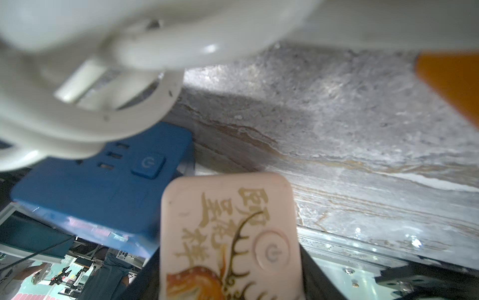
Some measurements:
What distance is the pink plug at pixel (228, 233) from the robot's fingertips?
3.7 cm
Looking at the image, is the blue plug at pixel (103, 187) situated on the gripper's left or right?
Left
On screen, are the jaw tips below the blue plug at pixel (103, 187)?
Yes
